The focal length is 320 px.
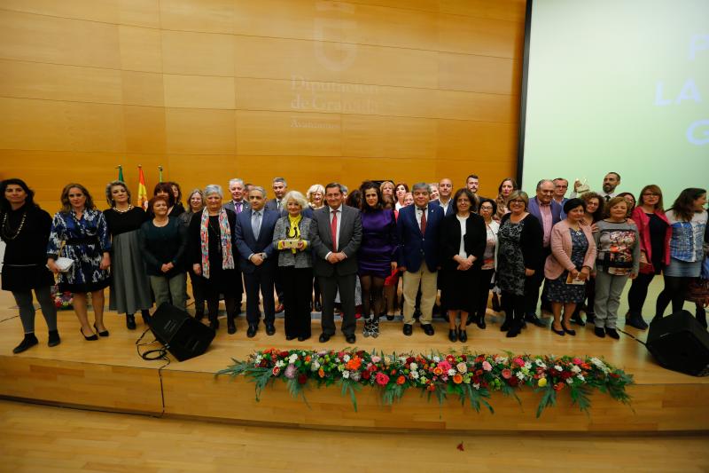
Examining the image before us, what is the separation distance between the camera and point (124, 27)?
4.89 metres

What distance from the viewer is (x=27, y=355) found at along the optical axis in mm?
2500

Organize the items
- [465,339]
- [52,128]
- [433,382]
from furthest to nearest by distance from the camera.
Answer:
[52,128]
[465,339]
[433,382]

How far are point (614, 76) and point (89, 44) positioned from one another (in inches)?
333

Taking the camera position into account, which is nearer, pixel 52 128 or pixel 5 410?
pixel 5 410

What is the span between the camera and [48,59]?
4762 millimetres

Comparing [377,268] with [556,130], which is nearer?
[377,268]

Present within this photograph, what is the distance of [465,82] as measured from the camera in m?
5.79

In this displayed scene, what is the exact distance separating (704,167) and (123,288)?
845cm

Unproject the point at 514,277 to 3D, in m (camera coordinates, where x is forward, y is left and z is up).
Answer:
(2.83, -1.43, -0.37)

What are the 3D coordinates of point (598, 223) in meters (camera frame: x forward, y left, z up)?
(2.91, -2.25, 0.12)

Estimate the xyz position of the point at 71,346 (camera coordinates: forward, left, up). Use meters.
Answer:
(2.67, 2.39, -0.93)

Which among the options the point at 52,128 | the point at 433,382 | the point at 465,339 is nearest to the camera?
the point at 433,382

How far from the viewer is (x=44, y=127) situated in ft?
16.0

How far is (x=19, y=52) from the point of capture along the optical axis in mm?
4688

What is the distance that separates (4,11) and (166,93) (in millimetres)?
2342

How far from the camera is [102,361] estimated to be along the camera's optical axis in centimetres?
242

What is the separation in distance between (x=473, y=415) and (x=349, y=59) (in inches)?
213

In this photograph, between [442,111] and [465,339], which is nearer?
[465,339]

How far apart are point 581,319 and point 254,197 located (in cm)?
341

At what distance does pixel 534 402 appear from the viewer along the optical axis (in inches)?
85.2

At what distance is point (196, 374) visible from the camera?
2268 mm

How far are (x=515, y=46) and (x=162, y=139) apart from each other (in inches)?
252
